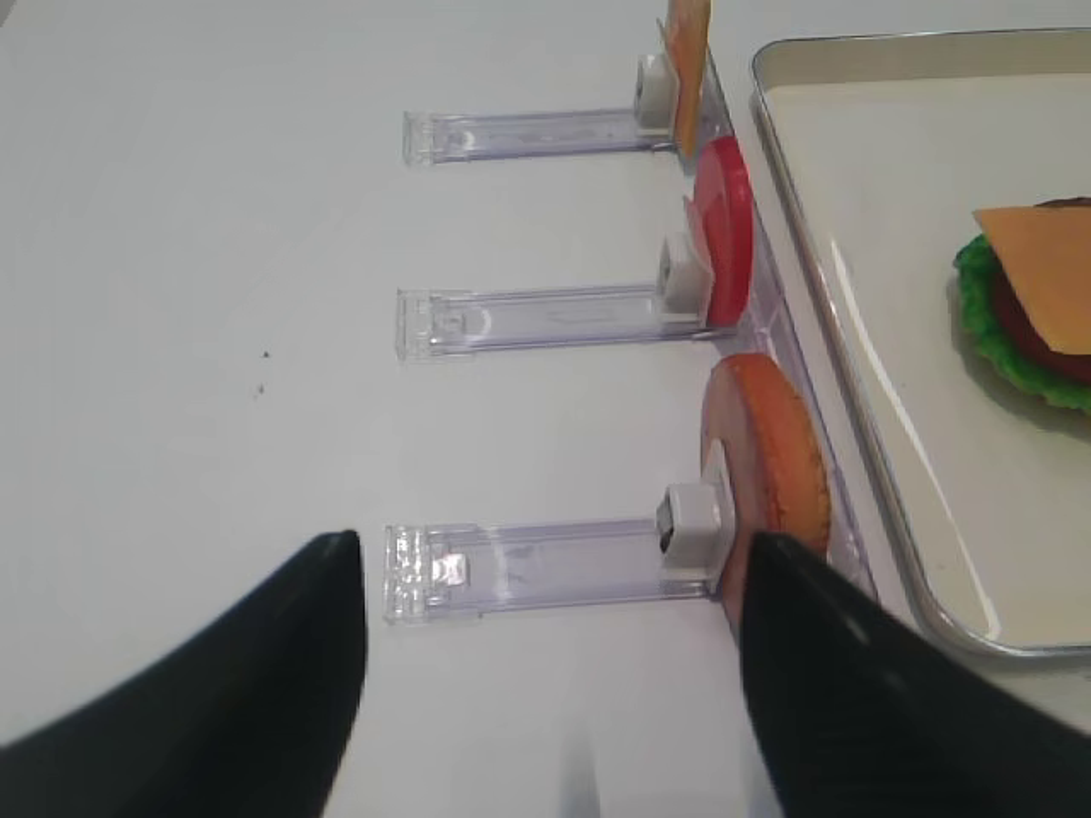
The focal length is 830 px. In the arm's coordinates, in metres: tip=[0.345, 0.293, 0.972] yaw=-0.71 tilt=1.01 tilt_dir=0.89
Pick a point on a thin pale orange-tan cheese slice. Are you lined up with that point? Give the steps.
Thin pale orange-tan cheese slice: at (1040, 242)
Where the gripper would land if lowered vertically: (578, 808)
Gap right in the picture ~ 0.206 m
Gap up in the picture ~ 0.207 m
Picture right, in the arm's axes = (cos(yaw), sin(yaw)) = (cos(-0.71), sin(-0.71)) = (0.758, -0.652)
Picture up, in the arm's axes = (-sin(yaw), cos(yaw)) = (0.652, 0.758)
Move = gap right * picture right + gap up * picture up = 0.206 * (0.758, -0.652) + 0.207 * (0.652, 0.758) = (0.291, 0.023) m
Target = tip + move = (0.345, 0.293) + (0.291, 0.023) = (0.636, 0.316) m
Distance to move = sqrt(0.291**2 + 0.023**2) = 0.292 m
Lined up (within 0.02 m)? 0.292 >= 0.02, so no
